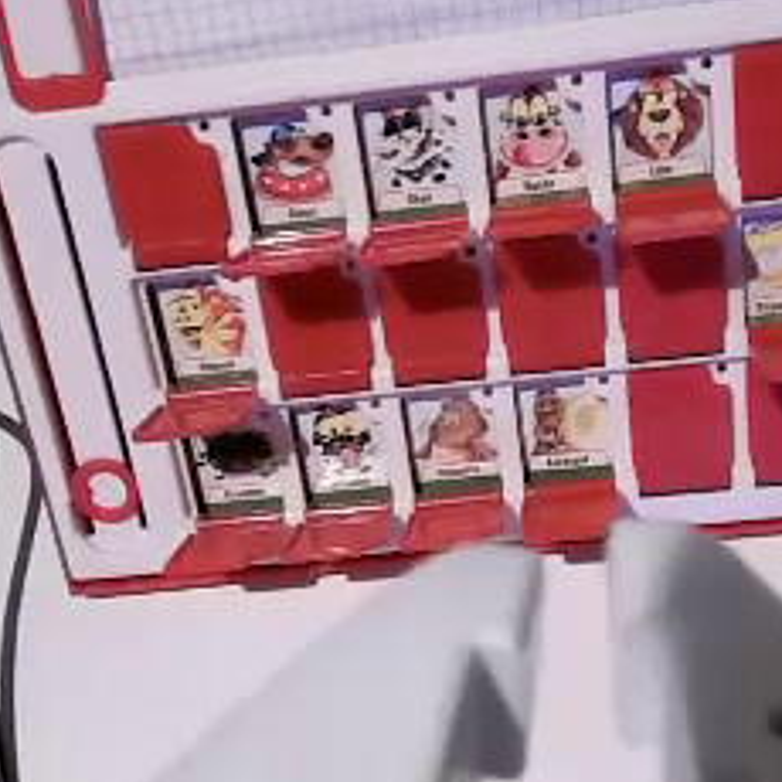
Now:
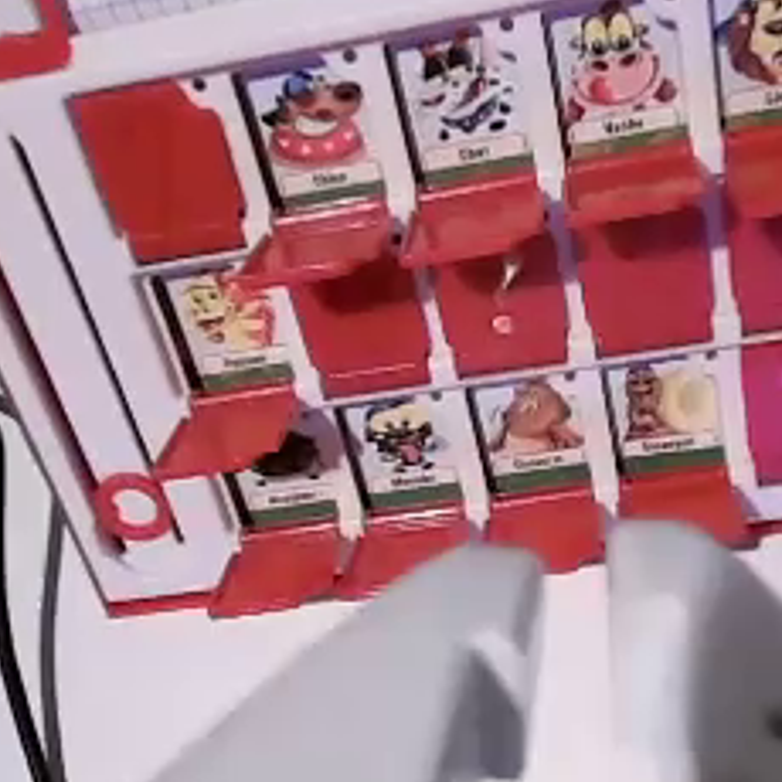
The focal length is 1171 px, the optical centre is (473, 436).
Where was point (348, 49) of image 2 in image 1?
[325, 105]
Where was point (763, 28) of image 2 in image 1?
[648, 115]
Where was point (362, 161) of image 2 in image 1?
[329, 199]
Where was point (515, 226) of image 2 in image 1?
[450, 259]
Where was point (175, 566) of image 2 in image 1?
[136, 547]
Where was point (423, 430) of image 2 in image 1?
[362, 436]
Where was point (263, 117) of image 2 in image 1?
[252, 158]
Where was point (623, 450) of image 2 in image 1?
[530, 463]
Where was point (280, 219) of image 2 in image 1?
[258, 240]
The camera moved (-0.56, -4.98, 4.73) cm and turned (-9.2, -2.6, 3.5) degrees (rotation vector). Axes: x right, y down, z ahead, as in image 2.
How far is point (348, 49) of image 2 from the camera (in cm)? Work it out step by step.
In image 1: (325, 105)
Lens distortion: small
With the camera's turn undone = (325, 105) rotated by (9.2, 2.6, -3.5) degrees = (345, -98)
Parallax in y = -98 - 49 = -147 px
Pixels from centre = -98 - 436 = -534 px
Depth = (focal length * move down - pixels from centre * move ahead) / parallax = (1171 * (-4.98) - (-534) * 4.73) / (-147) = (-5831.58 - (-2525.82)) / (-147) = -3305.76 / (-147) = 22.5 cm
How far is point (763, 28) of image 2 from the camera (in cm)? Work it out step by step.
In image 1: (648, 115)
Lens distortion: small
With the camera's turn undone = (648, 115) rotated by (9.2, 2.6, -3.5) degrees = (688, -115)
Parallax in y = -115 - 28 = -143 px
Pixels from centre = -115 - 436 = -551 px
Depth = (focal length * move down - pixels from centre * move ahead) / parallax = (1171 * (-4.98) - (-551) * 4.73) / (-143) = (-5831.58 - (-2606.23)) / (-143) = -3225.35 / (-143) = 22.6 cm
